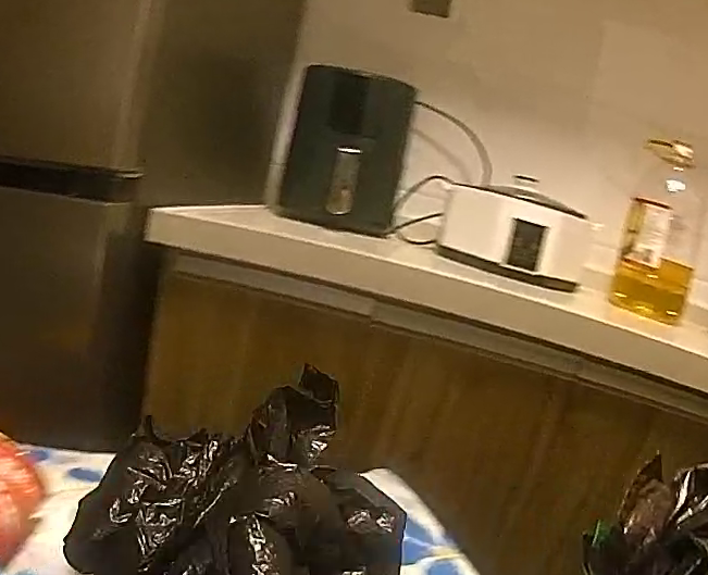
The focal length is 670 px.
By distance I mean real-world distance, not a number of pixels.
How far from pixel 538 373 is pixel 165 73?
25.67 inches

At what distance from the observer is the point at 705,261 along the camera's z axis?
1346 mm

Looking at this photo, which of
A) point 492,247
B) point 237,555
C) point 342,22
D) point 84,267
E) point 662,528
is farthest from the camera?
point 342,22

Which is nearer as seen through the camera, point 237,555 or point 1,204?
point 237,555

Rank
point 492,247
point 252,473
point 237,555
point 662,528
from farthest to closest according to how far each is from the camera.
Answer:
point 492,247, point 662,528, point 252,473, point 237,555

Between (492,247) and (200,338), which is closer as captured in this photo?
(200,338)

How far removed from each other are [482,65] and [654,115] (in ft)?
1.26

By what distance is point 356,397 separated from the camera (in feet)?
3.07

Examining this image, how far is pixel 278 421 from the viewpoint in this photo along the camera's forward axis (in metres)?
0.14

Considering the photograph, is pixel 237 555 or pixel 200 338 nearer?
pixel 237 555

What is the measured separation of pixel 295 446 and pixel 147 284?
0.89 m

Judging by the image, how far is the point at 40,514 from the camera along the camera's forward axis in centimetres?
37.1

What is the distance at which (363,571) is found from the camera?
0.366 ft

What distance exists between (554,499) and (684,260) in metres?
0.56

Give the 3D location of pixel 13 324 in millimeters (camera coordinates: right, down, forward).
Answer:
(-476, 38, 862)

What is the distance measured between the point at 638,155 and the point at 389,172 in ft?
1.85

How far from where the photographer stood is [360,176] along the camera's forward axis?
118.3 centimetres

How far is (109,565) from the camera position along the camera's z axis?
0.12m

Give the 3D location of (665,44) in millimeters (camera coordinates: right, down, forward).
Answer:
(688, -562, 1310)

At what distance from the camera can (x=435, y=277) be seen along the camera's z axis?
0.89 meters

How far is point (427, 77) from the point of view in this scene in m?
1.40

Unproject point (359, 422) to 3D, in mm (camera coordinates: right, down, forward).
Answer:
(9, 190, 939)

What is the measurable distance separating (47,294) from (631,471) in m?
0.85
